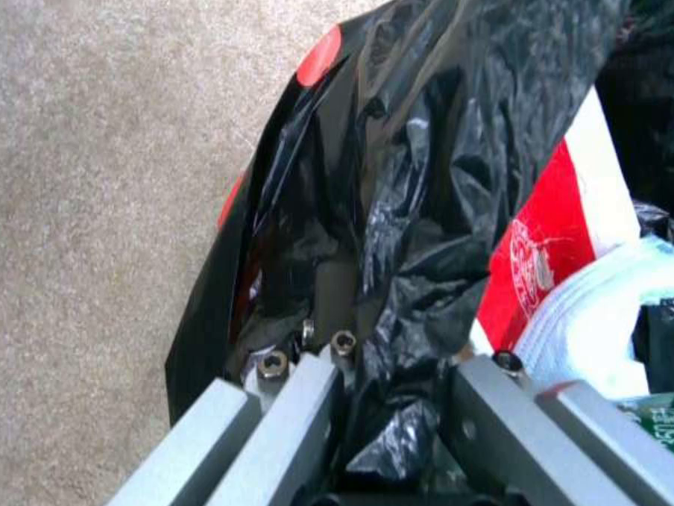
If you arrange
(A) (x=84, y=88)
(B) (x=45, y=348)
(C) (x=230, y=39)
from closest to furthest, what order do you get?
(B) (x=45, y=348)
(A) (x=84, y=88)
(C) (x=230, y=39)

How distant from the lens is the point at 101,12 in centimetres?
32.5

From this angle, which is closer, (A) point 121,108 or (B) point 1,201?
(B) point 1,201

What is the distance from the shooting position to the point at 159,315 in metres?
0.301

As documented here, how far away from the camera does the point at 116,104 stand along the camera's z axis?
0.312 metres

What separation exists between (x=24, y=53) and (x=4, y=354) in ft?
0.605

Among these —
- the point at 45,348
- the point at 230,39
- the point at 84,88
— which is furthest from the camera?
the point at 230,39

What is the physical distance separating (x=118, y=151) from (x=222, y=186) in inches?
3.47

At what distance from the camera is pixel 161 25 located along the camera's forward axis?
340 mm

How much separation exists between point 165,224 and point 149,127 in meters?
0.068

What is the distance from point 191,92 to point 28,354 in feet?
0.683

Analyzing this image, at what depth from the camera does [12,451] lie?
252 mm

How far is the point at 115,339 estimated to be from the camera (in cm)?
28.6

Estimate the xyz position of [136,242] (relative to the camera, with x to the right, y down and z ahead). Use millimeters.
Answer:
(-169, -6, 302)

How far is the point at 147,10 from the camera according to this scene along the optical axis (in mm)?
340

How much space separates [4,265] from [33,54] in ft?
0.443

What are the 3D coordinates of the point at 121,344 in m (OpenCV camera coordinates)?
(-0.174, 0.055, 0.287)

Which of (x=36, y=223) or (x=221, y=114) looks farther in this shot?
(x=221, y=114)

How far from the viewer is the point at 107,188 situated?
0.983 ft

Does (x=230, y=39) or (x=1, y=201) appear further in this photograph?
(x=230, y=39)

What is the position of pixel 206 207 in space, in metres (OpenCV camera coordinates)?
(-0.118, -0.031, 0.328)

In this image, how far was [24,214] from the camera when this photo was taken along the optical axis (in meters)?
0.275

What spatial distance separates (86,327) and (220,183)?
14.0cm
